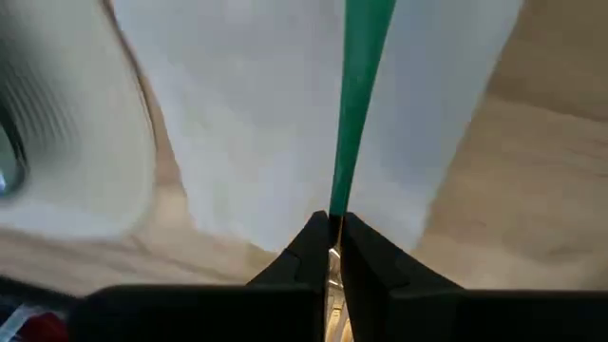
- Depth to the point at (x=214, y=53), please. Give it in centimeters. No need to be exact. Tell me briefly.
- Close to 10 cm.
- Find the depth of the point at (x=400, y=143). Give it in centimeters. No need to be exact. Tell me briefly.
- Around 12 cm.
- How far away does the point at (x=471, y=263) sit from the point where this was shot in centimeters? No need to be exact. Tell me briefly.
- Somewhere near 17 cm.
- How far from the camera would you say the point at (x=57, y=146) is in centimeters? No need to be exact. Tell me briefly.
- It's about 16 cm away.
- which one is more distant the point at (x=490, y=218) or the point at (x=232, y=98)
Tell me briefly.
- The more distant is the point at (x=490, y=218).
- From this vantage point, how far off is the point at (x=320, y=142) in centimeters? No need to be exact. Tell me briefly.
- The depth is 12 cm.
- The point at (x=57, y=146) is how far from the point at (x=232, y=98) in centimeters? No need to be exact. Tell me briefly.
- Best guess: 12 cm.
